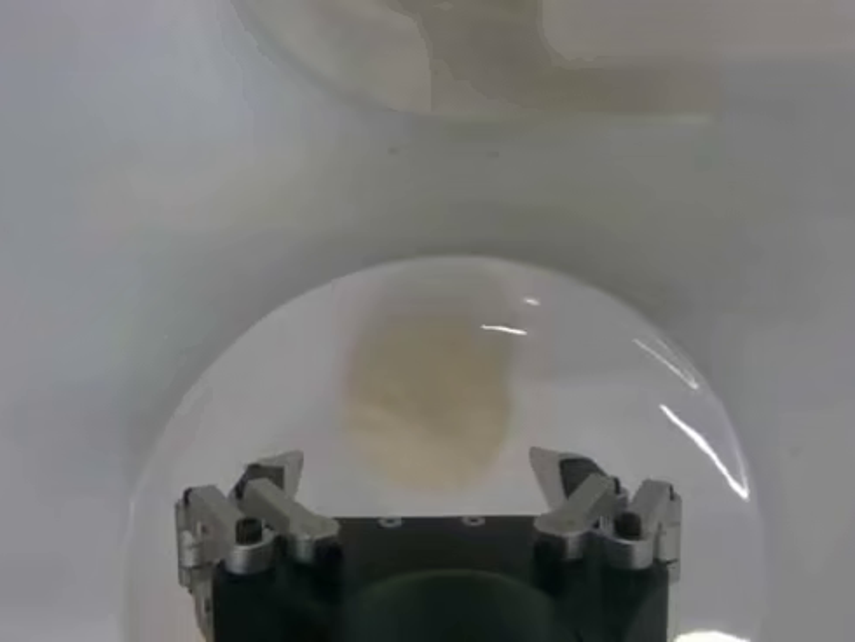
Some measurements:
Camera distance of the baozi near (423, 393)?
11.3 in
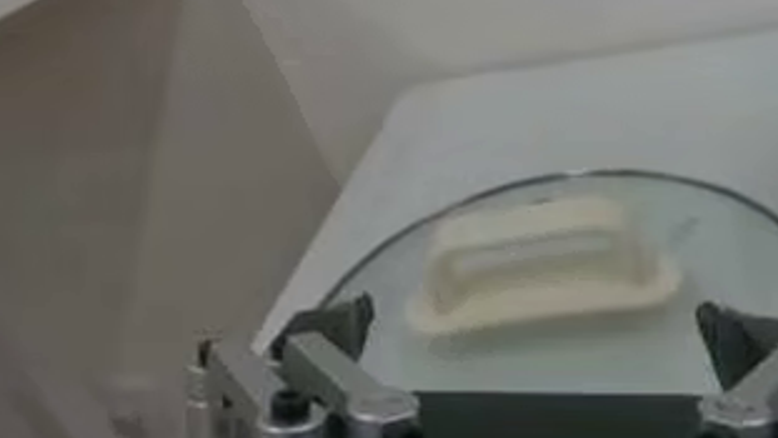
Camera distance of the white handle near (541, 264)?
15.7 in
